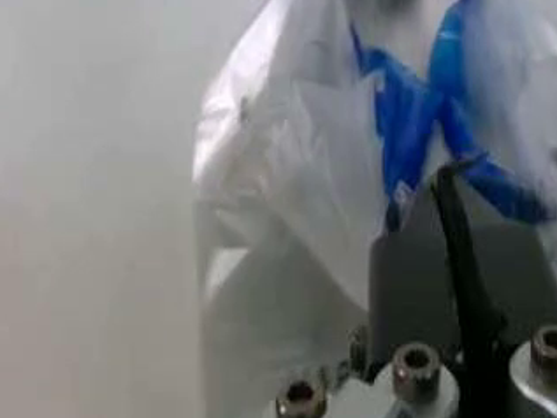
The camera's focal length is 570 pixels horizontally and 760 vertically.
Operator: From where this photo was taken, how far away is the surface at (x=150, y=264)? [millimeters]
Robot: That's 614 mm.
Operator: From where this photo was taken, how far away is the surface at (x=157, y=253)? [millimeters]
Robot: That's 607 mm.
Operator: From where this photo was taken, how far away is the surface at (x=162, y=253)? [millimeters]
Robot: That's 604 mm.
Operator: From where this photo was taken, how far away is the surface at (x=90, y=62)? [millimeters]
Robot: That's 599 mm.
